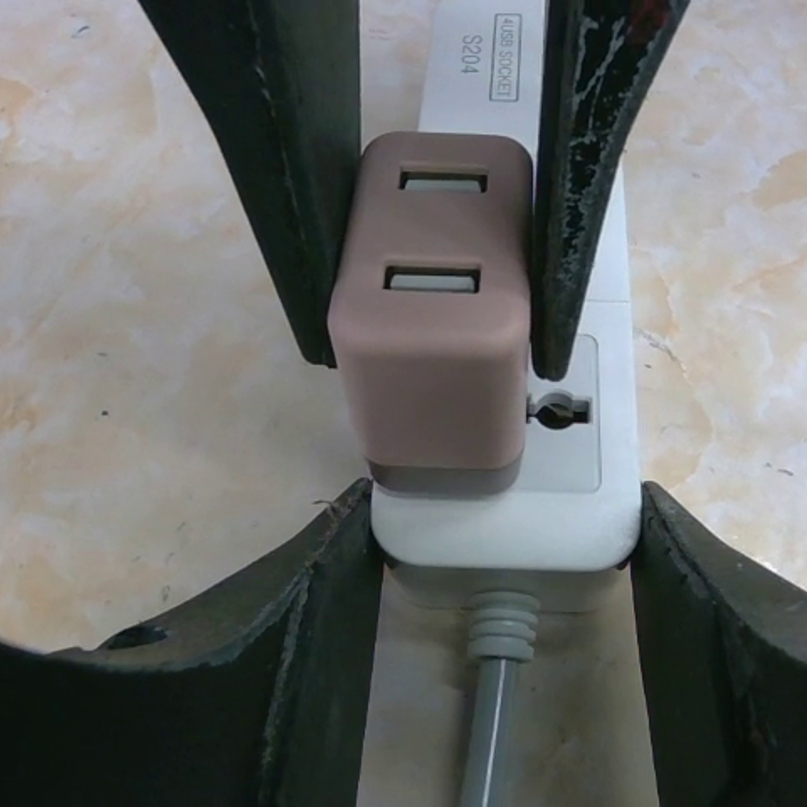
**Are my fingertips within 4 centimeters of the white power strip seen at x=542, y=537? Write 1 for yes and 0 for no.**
1

